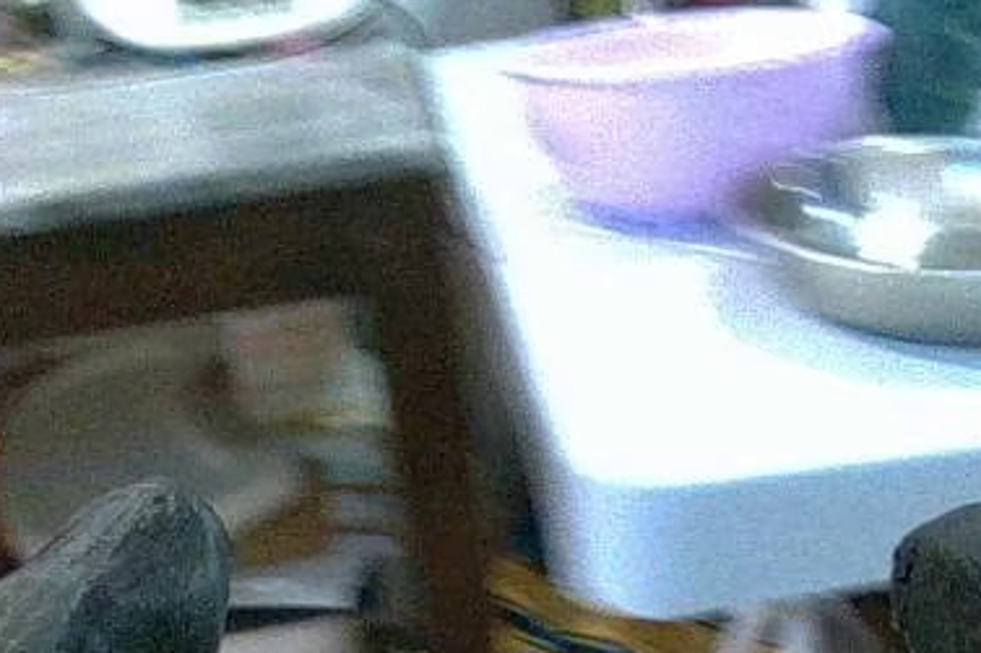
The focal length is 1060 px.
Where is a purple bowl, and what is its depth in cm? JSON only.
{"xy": [657, 110], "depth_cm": 35.7}
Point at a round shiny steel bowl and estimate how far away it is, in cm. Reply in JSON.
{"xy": [930, 240], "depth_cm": 34.0}
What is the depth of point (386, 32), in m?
0.913
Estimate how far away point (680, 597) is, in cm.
25.6
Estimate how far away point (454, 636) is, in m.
0.824
